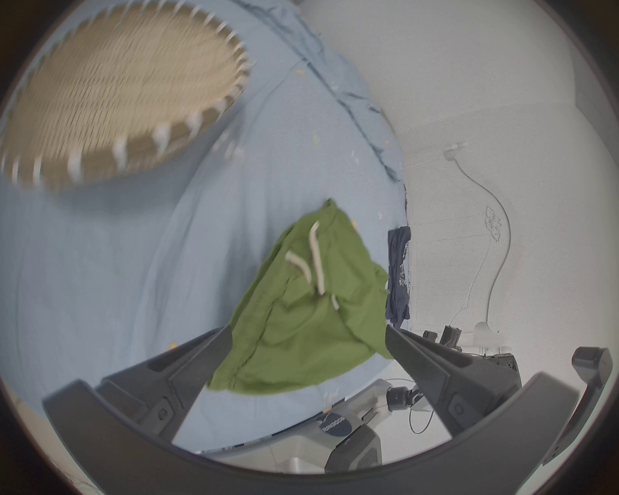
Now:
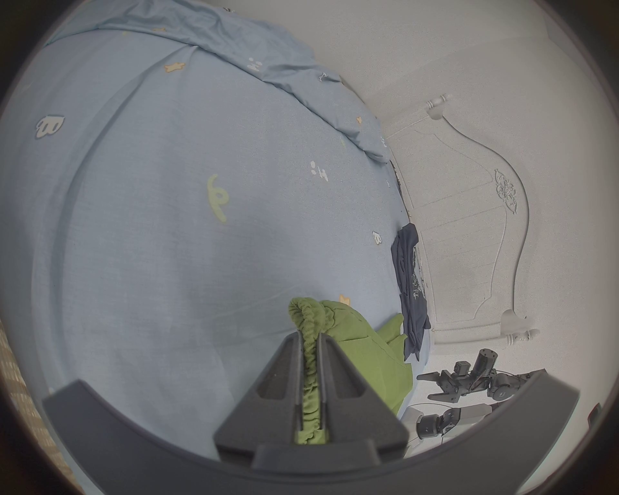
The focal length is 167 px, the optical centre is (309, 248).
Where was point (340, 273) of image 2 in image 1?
[356, 208]
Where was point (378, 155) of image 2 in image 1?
[394, 171]
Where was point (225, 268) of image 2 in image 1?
[315, 162]
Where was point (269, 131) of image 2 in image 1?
[336, 127]
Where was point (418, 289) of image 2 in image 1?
[404, 280]
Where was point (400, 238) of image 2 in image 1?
[397, 232]
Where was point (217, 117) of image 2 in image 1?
[318, 109]
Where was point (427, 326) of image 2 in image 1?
[407, 316]
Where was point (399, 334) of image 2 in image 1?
[384, 288]
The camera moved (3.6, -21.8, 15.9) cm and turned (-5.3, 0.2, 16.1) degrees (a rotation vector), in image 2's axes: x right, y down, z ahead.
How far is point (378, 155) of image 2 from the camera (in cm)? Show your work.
Same point in image 1: (394, 171)
Lens distortion: too large to triangulate
Estimated depth ≈ 58.6 cm
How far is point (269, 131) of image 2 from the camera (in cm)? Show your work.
Same point in image 1: (336, 127)
Lens distortion: too large to triangulate
Estimated depth ≈ 22.8 cm
